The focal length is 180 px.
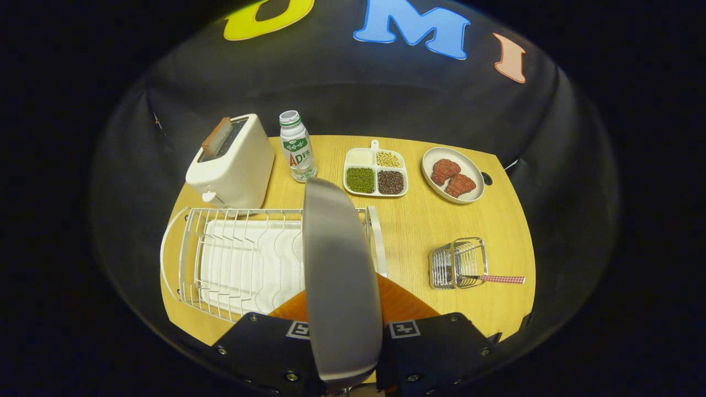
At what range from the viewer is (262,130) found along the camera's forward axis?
339 mm

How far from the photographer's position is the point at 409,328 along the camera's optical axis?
6.2cm

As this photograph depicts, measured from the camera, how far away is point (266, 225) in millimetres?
334

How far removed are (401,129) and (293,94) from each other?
0.382 metres

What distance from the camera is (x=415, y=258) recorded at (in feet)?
1.115

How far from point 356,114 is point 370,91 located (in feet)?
0.331

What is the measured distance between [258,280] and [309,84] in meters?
0.566

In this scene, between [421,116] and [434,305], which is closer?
[434,305]

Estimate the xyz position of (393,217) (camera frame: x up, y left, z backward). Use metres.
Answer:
(-0.029, -0.076, -0.383)

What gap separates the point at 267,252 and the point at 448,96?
701mm

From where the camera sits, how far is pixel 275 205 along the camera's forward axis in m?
0.372

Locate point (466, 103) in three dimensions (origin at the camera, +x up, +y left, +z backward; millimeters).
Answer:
(402, -370, -436)

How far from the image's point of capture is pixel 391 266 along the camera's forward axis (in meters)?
0.330

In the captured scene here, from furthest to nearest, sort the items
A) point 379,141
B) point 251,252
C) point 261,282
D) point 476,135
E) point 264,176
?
point 476,135 → point 379,141 → point 264,176 → point 251,252 → point 261,282

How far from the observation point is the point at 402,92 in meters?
0.428

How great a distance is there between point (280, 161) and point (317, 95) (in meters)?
0.248

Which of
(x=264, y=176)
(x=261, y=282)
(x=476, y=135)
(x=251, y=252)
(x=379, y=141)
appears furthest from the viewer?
(x=476, y=135)

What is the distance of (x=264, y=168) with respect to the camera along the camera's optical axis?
36.7 cm

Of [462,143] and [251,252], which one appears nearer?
[251,252]

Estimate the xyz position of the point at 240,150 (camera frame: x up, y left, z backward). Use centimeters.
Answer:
(11.3, 20.9, -25.7)

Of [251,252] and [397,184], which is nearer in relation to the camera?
[251,252]

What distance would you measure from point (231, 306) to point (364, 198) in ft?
1.339

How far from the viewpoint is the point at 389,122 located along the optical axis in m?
0.539
